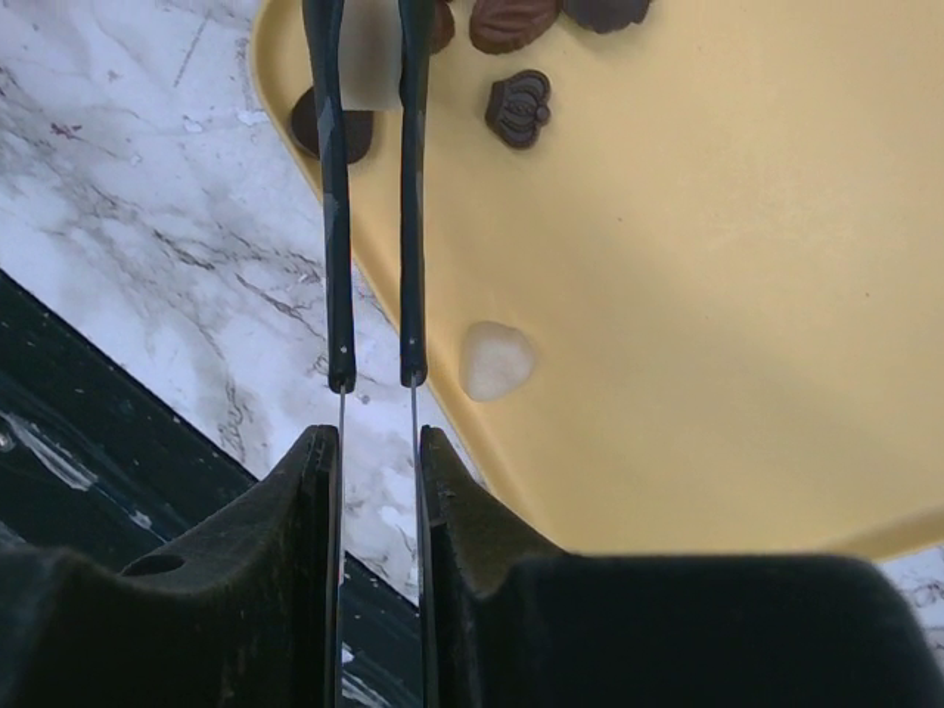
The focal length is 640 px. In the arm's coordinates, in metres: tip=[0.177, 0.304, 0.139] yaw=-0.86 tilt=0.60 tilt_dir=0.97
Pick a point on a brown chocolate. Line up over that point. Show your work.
Brown chocolate: at (518, 114)
Going straight down, the gripper lands at: (442, 317)
Gap right in the picture ≈ 0.028 m
Gap up in the picture ≈ 0.077 m
Picture right, in the arm's axes = (cos(yaw), sin(yaw)) = (cos(-0.86), sin(-0.86)) = (0.652, -0.758)
Picture up, in the arm's axes = (-sin(yaw), cos(yaw)) = (0.758, 0.652)
Move = gap right * picture right + gap up * picture up = 0.028 * (0.652, -0.758) + 0.077 * (0.758, 0.652) = (0.077, 0.029) m
Goal = tip + move = (0.177, 0.304) + (0.077, 0.029) = (0.254, 0.333) m
Distance to move = sqrt(0.077^2 + 0.029^2) = 0.082 m
Lined up to begin with (within 0.02 m)? 0.082 >= 0.02, so no
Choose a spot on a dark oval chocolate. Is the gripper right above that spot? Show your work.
Dark oval chocolate: at (502, 33)
Going straight down, the gripper lands at: (442, 317)
Gap right in the picture ≈ 0.021 m
Gap up in the picture ≈ 0.103 m
Picture right, in the arm's axes = (cos(yaw), sin(yaw)) = (cos(-0.86), sin(-0.86)) = (0.652, -0.758)
Picture up, in the arm's axes = (-sin(yaw), cos(yaw)) = (0.758, 0.652)
Move = gap right * picture right + gap up * picture up = 0.021 * (0.652, -0.758) + 0.103 * (0.758, 0.652) = (0.092, 0.051) m
Goal = tip + move = (0.177, 0.304) + (0.092, 0.051) = (0.269, 0.355) m
Distance to move = sqrt(0.092^2 + 0.051^2) = 0.105 m
Lined up (within 0.02 m)? 0.105 >= 0.02, so no
